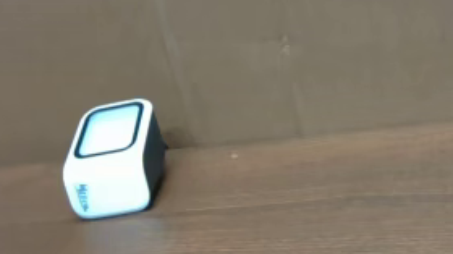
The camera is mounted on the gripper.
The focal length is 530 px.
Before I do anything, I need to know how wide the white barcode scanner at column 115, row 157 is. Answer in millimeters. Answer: 109 millimeters
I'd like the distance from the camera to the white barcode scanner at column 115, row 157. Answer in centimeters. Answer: 55.3 centimeters
